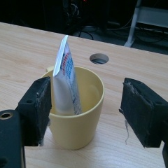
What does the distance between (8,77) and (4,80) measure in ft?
0.040

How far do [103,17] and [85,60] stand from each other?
4.185 feet

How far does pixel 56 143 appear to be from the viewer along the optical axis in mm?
237

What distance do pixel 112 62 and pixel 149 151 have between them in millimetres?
224

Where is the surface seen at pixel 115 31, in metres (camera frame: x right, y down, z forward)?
(0.375, -0.628, 1.829)

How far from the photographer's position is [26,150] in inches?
9.01

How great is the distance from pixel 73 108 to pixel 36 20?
1603 millimetres

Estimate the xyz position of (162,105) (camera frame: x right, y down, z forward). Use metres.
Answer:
(0.036, 0.010, 0.072)

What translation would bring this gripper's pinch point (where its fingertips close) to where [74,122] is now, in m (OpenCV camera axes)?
(-0.012, 0.034, 0.048)

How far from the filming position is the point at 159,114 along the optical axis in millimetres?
73

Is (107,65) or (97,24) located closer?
(107,65)

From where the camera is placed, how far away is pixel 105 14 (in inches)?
57.56

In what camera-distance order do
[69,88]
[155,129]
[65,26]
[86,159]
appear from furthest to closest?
[65,26], [86,159], [69,88], [155,129]

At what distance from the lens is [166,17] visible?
1.349 meters

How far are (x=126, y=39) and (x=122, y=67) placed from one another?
1430 millimetres

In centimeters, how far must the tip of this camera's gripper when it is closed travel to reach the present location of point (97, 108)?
6.2

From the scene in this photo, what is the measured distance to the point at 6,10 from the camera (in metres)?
1.319

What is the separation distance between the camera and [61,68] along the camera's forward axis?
11.9cm

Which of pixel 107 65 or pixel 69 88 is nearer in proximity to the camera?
pixel 69 88

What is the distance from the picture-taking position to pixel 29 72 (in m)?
0.362

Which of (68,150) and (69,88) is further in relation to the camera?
(68,150)

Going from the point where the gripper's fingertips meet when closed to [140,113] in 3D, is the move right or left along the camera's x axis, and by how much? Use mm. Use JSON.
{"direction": "right", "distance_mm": 28}

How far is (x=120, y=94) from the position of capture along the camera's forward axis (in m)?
0.311

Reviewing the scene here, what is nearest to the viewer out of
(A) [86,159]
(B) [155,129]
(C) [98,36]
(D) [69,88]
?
(B) [155,129]

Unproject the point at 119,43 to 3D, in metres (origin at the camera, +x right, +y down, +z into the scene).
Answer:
(0.369, -0.424, 1.623)

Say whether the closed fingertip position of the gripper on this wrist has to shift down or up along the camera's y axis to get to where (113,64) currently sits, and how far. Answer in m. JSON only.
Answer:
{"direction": "up", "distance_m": 0.054}

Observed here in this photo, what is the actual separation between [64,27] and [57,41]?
1.169 meters
